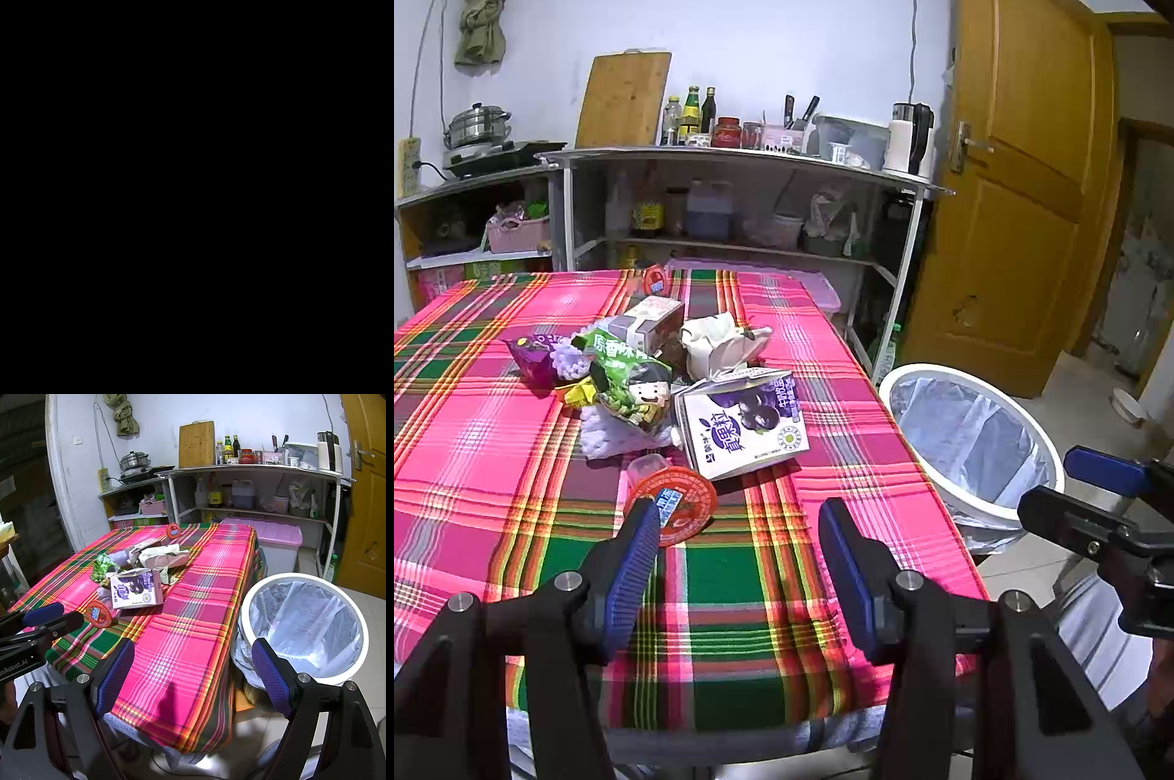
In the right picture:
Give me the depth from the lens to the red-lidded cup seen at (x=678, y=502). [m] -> 0.183 m
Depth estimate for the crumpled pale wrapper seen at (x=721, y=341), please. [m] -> 0.271 m
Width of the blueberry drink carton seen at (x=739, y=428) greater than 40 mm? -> yes
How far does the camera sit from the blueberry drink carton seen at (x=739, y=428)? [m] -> 0.214 m
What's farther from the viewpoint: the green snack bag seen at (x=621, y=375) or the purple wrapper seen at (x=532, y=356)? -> the purple wrapper
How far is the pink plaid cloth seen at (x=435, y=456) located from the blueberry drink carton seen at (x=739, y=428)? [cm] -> 22.5 cm
